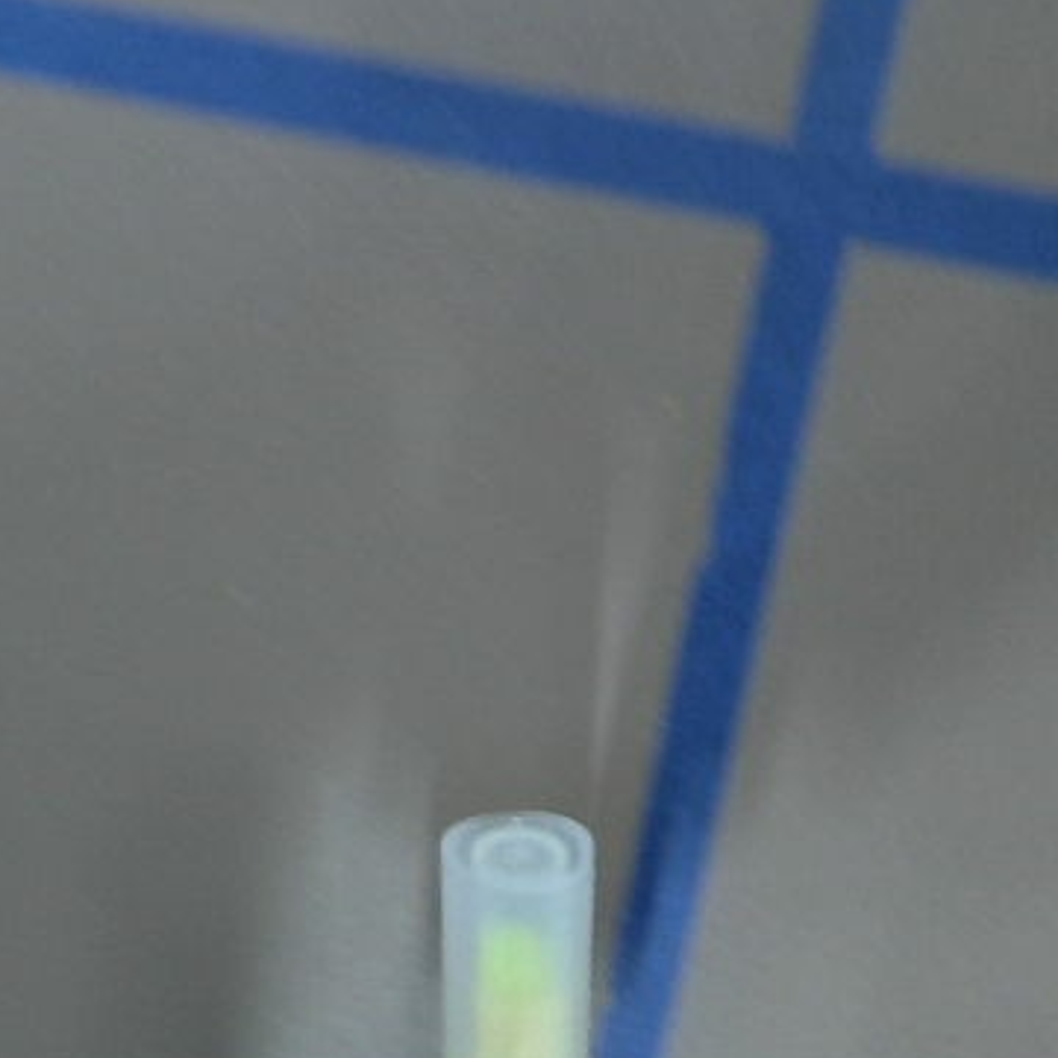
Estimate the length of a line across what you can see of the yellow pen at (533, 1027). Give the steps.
Actual span ≈ 1.8 cm
Edge pixels: (445, 1027), (589, 1027)
Span in the image = 589 − 445 = 144 px
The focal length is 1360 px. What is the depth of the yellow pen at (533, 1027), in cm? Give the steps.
Distance from the camera = focal length × actual span / span in the image = 1360 × 1.8 / 144 = 17.0 cm
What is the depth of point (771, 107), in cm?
17.9
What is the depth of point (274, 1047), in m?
0.209
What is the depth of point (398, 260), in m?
0.186
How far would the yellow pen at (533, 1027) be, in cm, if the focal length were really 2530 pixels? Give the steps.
Distance from the camera = focal length × actual span / span in the image = 2530 × 1.8 / 144 = 31.6 cm
